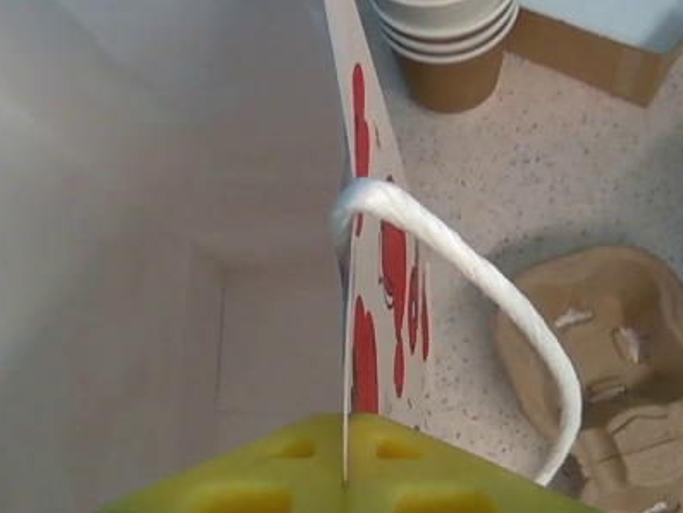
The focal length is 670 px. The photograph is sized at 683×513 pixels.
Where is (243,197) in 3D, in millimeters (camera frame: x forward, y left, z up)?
(310, 46, 28)

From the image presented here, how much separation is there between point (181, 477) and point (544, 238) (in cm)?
38.8

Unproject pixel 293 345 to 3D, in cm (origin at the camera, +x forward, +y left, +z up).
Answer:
(39.3, 2.8, -5.1)

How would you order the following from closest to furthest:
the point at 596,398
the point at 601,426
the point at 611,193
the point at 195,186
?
1. the point at 195,186
2. the point at 601,426
3. the point at 596,398
4. the point at 611,193

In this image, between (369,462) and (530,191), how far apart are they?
0.392m

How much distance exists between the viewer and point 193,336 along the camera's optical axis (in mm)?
362

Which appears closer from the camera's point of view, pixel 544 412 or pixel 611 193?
pixel 544 412

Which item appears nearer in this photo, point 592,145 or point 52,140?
point 52,140

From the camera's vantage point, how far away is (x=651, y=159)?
0.434 meters

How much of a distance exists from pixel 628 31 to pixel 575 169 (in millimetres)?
101

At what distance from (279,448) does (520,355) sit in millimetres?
305

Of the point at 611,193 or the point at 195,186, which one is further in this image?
the point at 611,193

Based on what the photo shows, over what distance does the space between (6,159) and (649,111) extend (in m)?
0.396

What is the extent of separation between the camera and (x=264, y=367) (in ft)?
1.287

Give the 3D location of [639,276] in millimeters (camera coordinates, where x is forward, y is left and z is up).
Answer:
(378, -167, -11)

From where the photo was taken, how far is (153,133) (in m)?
0.245

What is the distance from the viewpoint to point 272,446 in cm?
8.1

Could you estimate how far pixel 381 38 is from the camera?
50.7 centimetres

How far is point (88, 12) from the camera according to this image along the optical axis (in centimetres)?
17.6

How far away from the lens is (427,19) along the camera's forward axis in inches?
13.85

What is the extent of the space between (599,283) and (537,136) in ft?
0.386

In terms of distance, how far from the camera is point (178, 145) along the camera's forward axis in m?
0.255

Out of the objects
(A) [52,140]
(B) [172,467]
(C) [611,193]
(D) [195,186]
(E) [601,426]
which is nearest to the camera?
(A) [52,140]
